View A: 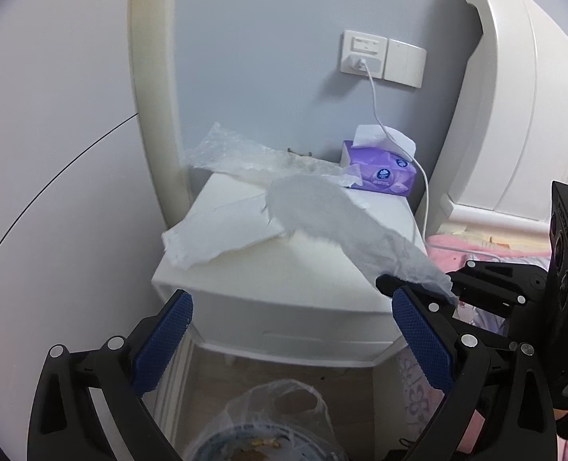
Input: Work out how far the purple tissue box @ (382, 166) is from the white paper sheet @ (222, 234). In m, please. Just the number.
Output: 0.298
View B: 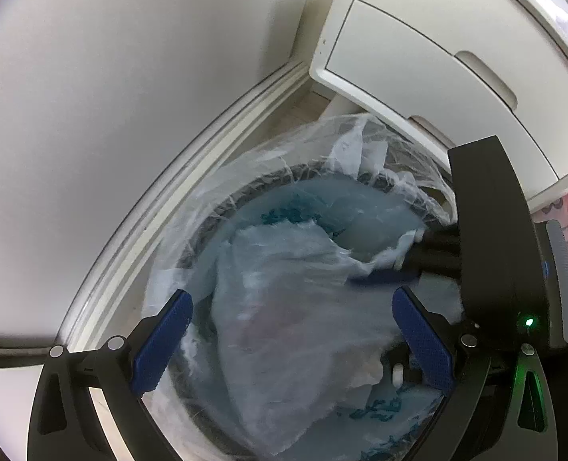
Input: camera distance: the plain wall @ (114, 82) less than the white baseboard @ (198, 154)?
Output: Yep.
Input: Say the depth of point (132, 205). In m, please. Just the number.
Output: 0.346
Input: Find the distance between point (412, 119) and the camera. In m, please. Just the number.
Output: 0.277
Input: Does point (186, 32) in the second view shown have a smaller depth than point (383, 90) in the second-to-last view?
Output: Yep.
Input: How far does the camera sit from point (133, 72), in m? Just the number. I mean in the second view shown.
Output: 0.192
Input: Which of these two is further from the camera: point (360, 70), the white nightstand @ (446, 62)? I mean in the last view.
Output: point (360, 70)
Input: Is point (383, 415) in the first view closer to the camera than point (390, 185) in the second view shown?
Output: Nope.
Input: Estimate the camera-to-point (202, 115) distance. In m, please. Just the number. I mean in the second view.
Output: 0.381
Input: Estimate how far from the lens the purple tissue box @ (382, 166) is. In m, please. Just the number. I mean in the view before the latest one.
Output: 0.405
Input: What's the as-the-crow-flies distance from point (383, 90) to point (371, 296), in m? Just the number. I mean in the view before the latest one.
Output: 0.389
